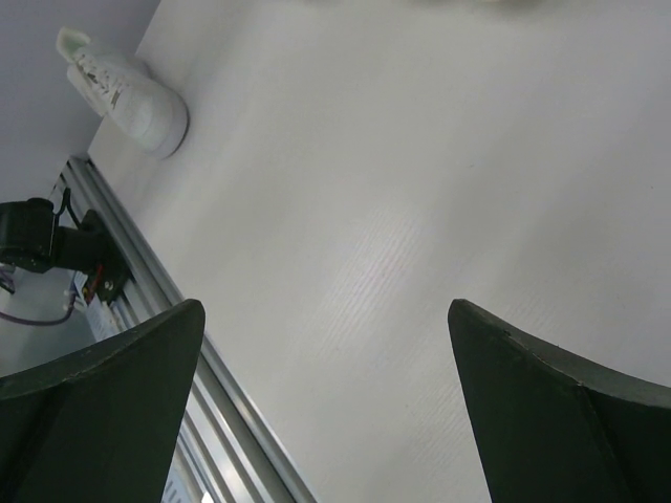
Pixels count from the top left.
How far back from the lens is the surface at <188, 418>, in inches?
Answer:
17.8 in
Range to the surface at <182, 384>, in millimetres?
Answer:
128 mm
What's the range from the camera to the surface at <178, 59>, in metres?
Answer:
0.636 m
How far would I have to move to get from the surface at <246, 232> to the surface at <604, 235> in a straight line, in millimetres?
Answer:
334 mm
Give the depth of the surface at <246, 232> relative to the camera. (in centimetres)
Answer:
45.5 cm
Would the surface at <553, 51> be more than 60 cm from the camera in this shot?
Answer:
No
